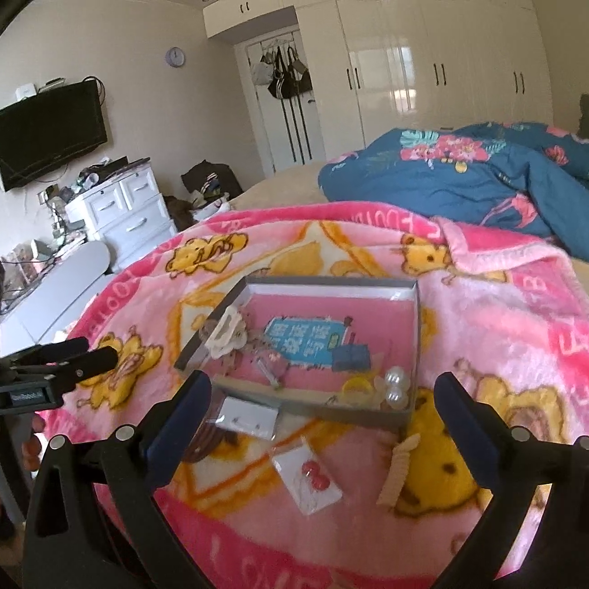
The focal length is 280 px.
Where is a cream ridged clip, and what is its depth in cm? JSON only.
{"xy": [398, 471], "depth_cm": 21.1}
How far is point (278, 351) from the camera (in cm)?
37.6
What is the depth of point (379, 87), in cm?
196.6
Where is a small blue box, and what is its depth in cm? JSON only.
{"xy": [351, 356], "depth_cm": 30.0}
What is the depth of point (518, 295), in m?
0.375
